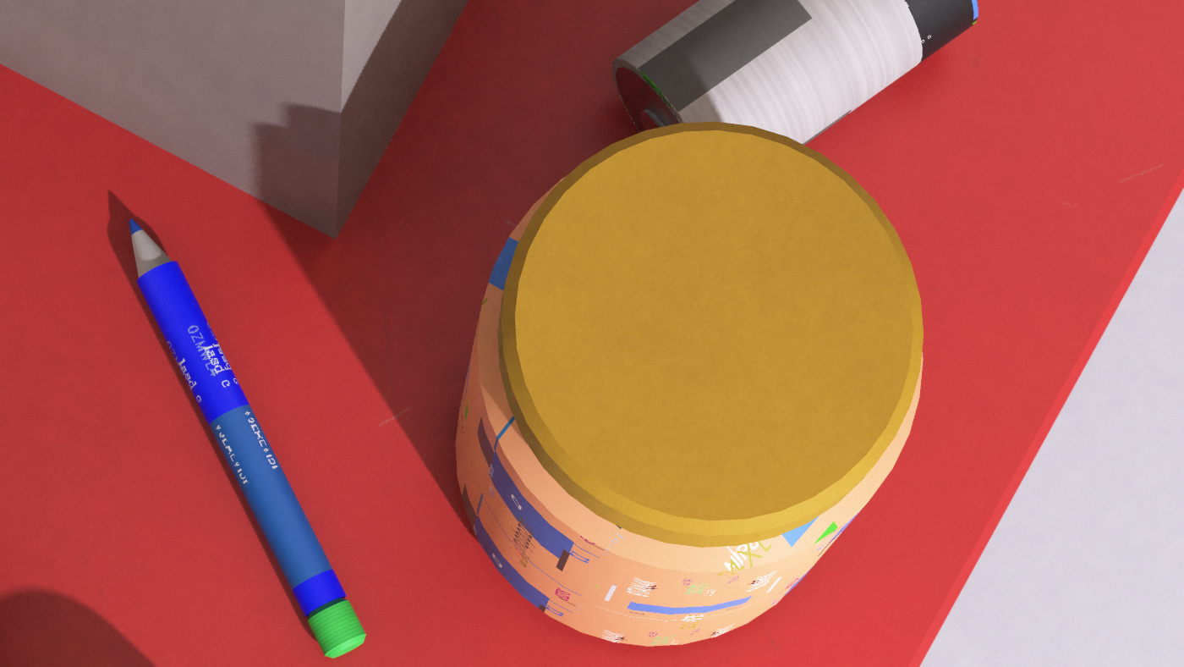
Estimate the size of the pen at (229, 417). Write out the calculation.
Real size ≈ 8.9 cm
Opposite edges: (130, 220), (348, 651)
Apparent size = √((348 - 130)² + (651 - 220)²) = 483 px
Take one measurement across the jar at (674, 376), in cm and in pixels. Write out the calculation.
Real size ≈ 7.1 cm
Opposite edges: (503, 248), (857, 513)
Apparent size = √((857 - 503)² + (513 - 248)²) = 442 px
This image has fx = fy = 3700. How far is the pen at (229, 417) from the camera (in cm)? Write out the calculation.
Distance from the camera = focal length × real size / apparent size = 3700 × 8.9 / 483 = 68.2 cm
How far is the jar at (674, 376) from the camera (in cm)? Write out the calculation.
Distance from the camera = focal length × real size / apparent size = 3700 × 7.1 / 442 = 59.4 cm
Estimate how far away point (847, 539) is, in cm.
68.2
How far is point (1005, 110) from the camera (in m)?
0.703
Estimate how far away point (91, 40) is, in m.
0.641
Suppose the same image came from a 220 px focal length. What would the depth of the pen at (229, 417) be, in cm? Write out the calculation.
Distance from the camera = focal length × real size / apparent size = 220 × 8.9 / 483 = 4.1 cm
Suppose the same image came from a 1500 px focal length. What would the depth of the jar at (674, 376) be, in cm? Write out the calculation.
Distance from the camera = focal length × real size / apparent size = 1500 × 7.1 / 442 = 24.1 cm
